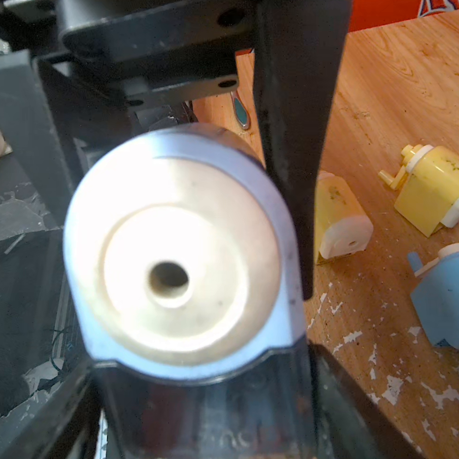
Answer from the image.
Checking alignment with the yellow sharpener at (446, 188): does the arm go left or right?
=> Horizontally, the yellow sharpener at (446, 188) is offset from the gripper to the right.
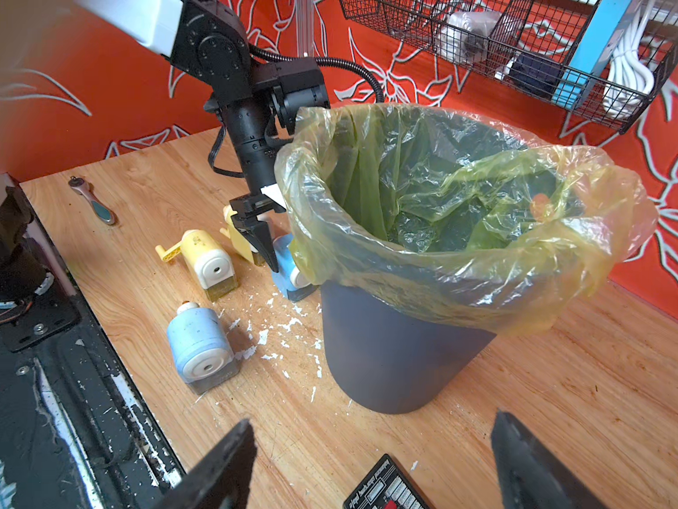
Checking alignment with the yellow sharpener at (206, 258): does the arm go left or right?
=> Horizontally, the yellow sharpener at (206, 258) is offset from the gripper to the left.
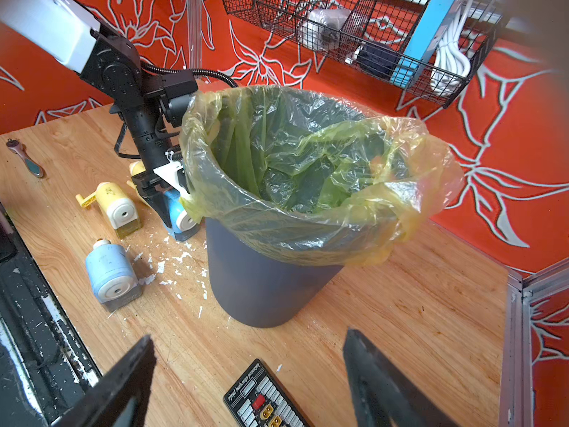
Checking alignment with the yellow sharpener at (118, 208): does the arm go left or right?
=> Horizontally, the yellow sharpener at (118, 208) is offset from the gripper to the left.
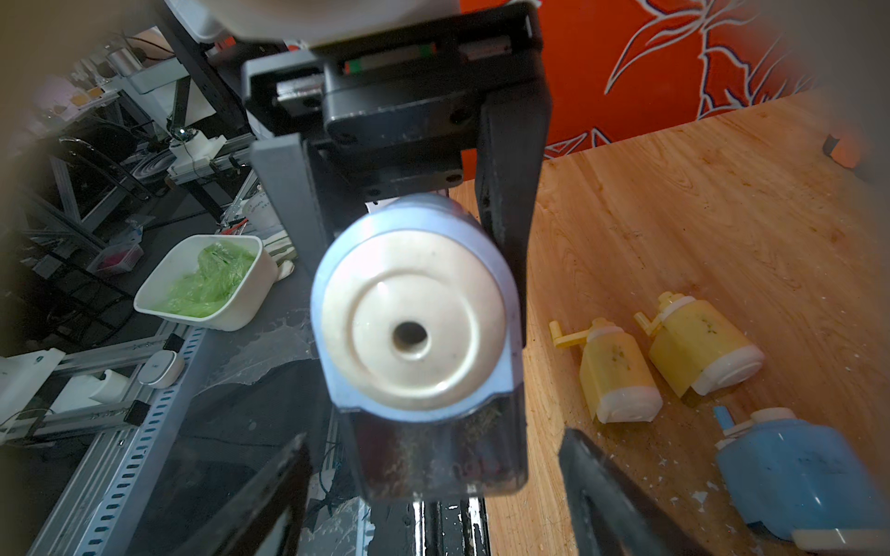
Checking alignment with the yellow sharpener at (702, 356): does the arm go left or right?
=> Horizontally, the yellow sharpener at (702, 356) is offset from the gripper to the right.
